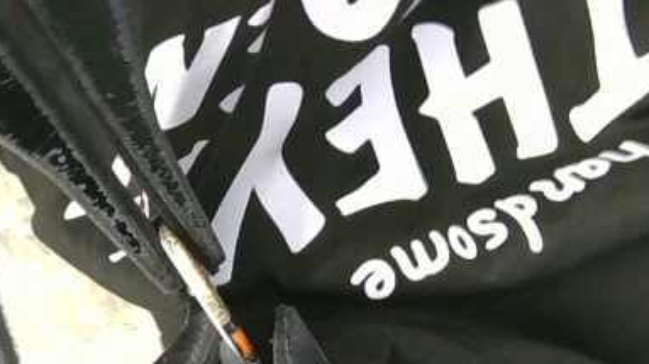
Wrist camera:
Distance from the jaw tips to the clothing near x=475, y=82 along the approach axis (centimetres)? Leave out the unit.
7.6
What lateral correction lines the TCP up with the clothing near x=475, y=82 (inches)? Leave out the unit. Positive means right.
+2.5
